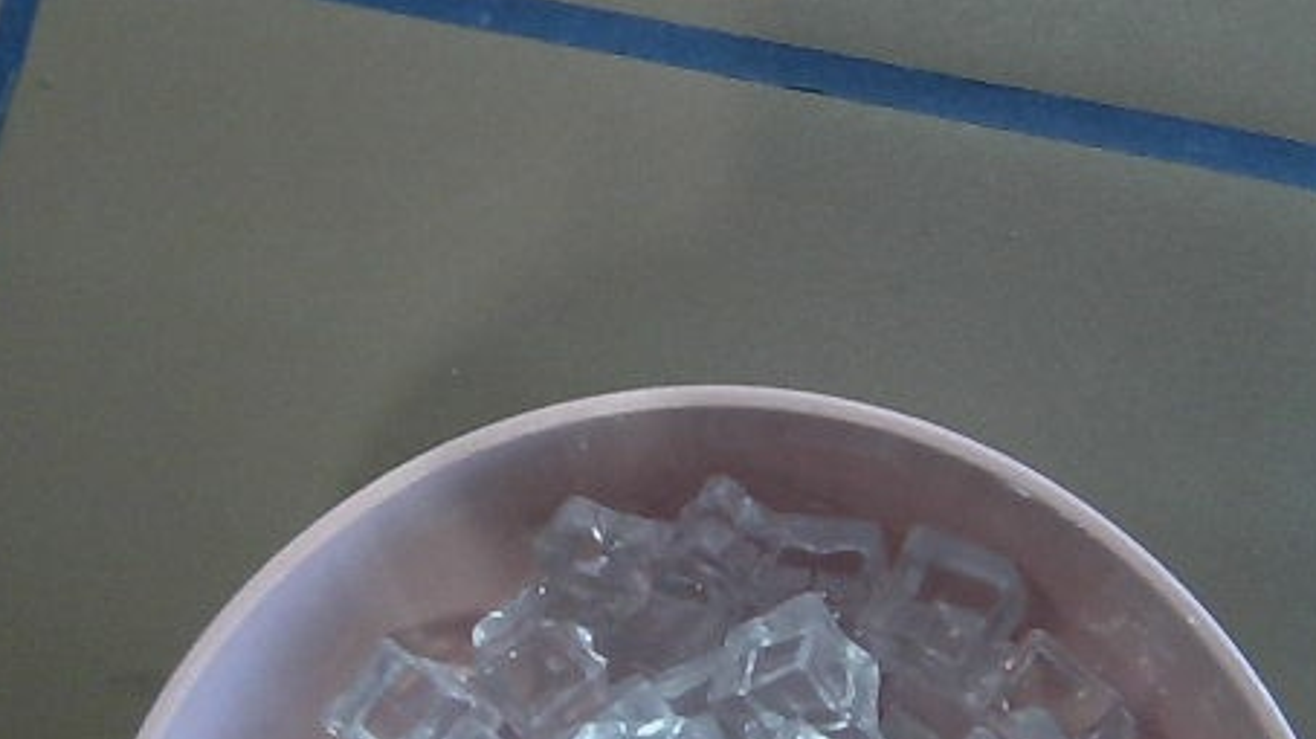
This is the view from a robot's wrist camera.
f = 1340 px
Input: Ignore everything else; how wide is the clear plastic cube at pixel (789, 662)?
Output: Approximately 2.9 centimetres
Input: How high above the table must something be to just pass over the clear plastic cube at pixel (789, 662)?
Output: Approximately 6.0 centimetres
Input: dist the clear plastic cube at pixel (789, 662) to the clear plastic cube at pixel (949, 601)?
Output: Approximately 3.3 centimetres
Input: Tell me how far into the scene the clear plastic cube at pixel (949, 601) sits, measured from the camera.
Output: Approximately 25.6 centimetres
